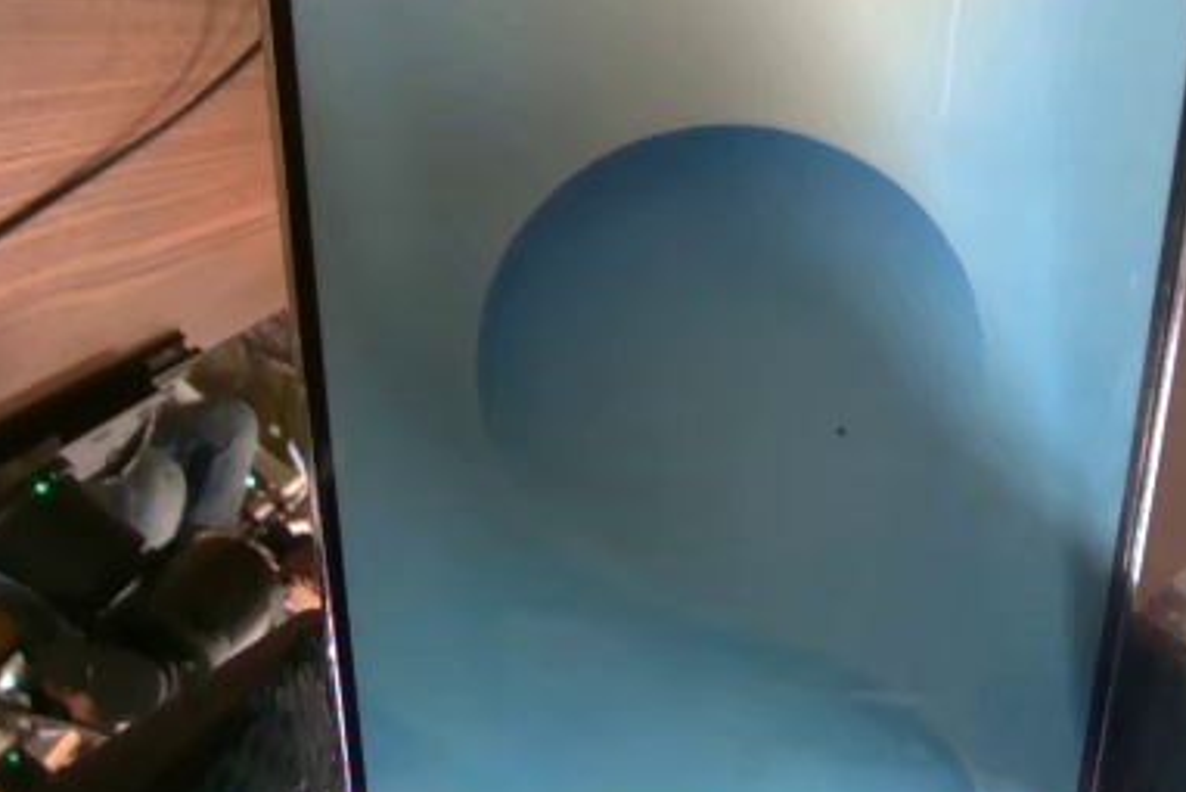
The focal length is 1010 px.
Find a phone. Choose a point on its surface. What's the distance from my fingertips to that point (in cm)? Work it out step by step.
Where the fingertips would meet: pixel (718, 660), depth ≈ 9.5 cm
Phone: pixel (743, 20), depth ≈ 7.1 cm
Ahead = object depth - fingertip depth = 7.1 - 9.5 = -2.4 cm
Right of the fingertips ≈ 0.2 cm
Down from the fingertips ≈ -5.4 cm
Distance = √(ahead² + right² + down²) = √((-2.4)² + 0.2² + (-5.4)²) = 5.9 cm
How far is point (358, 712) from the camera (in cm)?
8.7
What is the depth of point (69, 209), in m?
0.367
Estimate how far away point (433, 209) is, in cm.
7.5
